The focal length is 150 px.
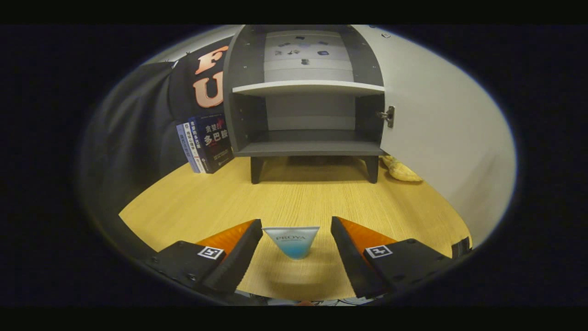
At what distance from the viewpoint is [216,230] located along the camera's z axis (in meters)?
0.271

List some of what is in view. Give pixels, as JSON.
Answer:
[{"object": "small grey cabinet", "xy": [308, 148]}, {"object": "wooden table", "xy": [192, 207]}]
